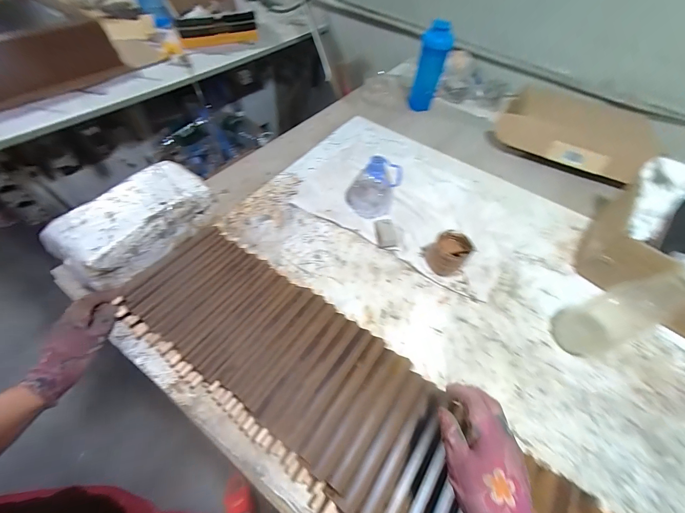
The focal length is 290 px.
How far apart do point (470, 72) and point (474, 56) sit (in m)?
0.05

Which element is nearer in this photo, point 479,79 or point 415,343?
point 415,343

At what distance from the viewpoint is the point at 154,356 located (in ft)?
1.48

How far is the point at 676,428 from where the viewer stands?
470 mm

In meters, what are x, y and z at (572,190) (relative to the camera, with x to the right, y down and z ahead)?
(0.669, -0.192, 0.849)

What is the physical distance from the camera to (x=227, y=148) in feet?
4.93

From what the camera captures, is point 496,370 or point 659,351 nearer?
point 496,370

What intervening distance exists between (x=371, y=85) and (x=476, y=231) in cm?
67.1

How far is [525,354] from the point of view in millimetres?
510

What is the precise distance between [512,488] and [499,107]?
116.7cm

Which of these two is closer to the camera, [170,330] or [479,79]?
[170,330]

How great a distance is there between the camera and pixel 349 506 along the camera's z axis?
1.093 feet

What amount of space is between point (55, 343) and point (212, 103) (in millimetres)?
1797

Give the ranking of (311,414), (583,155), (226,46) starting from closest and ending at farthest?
(311,414), (583,155), (226,46)

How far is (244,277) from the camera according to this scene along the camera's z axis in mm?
495

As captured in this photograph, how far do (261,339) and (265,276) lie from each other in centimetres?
11.3

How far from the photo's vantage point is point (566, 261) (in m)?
0.65

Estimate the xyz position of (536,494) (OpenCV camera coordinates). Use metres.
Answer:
(0.238, 0.293, 0.358)

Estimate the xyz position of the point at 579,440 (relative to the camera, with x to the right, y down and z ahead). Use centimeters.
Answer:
(35.9, 27.8, 44.2)

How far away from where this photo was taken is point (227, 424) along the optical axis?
40.9cm

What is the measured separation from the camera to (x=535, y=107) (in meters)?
1.02

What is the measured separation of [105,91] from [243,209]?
778mm

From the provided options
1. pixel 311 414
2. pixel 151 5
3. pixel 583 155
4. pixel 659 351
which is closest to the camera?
pixel 311 414
